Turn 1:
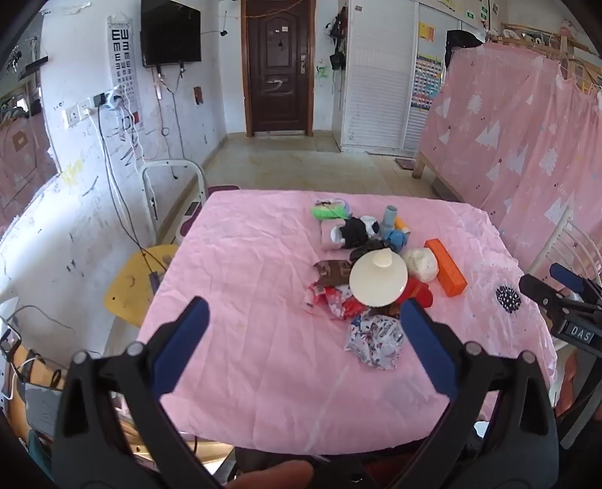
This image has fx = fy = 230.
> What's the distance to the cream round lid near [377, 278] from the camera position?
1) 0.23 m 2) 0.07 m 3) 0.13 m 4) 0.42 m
1
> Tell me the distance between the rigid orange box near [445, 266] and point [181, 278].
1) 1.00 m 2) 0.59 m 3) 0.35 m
3
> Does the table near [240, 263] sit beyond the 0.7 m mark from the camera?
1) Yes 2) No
2
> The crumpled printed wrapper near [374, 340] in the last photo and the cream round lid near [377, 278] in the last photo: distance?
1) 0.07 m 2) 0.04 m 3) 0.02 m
1
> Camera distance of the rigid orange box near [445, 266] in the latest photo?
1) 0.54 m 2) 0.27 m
2
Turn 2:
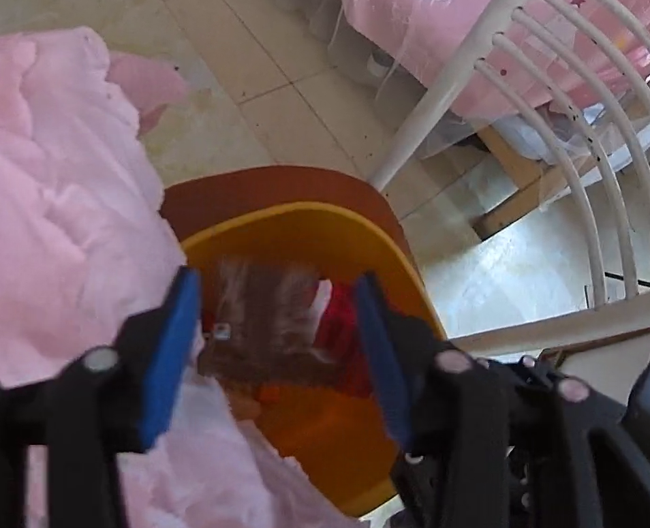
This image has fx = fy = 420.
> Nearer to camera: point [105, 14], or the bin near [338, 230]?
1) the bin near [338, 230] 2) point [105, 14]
1
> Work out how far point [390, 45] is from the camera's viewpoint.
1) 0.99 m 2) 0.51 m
1
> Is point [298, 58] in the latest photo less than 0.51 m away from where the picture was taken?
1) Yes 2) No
2
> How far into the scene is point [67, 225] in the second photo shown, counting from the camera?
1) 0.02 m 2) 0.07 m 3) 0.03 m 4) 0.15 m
4
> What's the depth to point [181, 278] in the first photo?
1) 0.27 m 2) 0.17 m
1
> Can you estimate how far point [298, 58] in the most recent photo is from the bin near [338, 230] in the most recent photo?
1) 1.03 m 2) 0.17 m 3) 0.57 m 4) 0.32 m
1
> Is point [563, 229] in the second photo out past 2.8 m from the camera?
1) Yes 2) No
2
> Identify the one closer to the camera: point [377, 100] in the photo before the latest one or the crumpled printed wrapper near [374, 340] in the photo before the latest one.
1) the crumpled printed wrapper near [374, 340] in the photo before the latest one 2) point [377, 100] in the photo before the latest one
1
